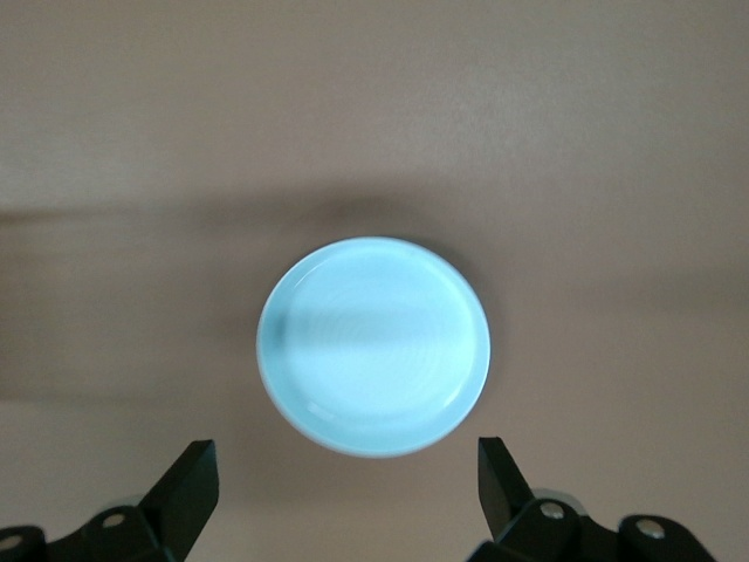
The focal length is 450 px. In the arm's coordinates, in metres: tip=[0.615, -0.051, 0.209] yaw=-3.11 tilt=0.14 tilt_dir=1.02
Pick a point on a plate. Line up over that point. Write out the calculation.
Plate: at (375, 344)
Going straight down, the gripper lands at: (381, 295)
Gap right in the image ≈ -0.006 m
Gap up in the image ≈ -0.043 m
Image right, in the arm's axes = (cos(yaw), sin(yaw)) = (cos(-3.11), sin(-3.11)) = (-1.000, -0.032)
Image up, in the arm's axes = (-sin(yaw), cos(yaw)) = (0.032, -1.000)
Move = gap right × image right + gap up × image up = -0.006 × (-1.000, -0.032) + (-0.043) × (0.032, -1.000) = (0.005, 0.043) m
New position = tip + move = (0.615, -0.051) + (0.005, 0.043) = (0.620, -0.008) m
Distance to move = √(0.005² + 0.043²) = 0.043 m
Already lined up (within 0.02 m)? 0.043 ≥ 0.02, so no
